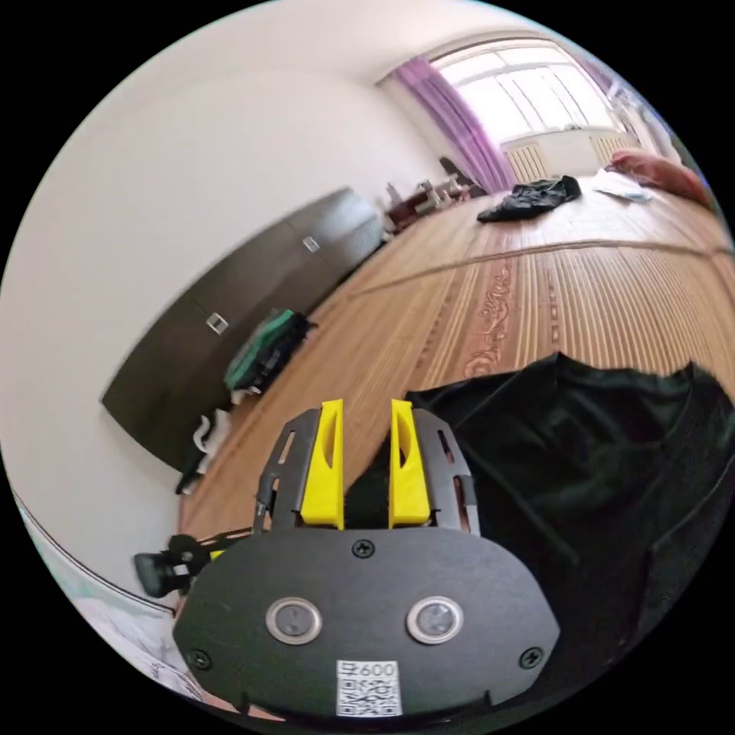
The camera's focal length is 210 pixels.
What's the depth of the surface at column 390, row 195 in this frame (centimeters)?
176.2 centimeters

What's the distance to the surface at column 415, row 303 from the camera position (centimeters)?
46.7 centimeters

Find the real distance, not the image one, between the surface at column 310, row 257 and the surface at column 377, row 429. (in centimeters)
143.1 centimeters

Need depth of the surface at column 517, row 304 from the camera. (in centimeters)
26.8 centimeters

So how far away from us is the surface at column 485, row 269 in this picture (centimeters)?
38.0 centimeters

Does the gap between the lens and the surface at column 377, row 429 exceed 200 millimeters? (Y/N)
Y

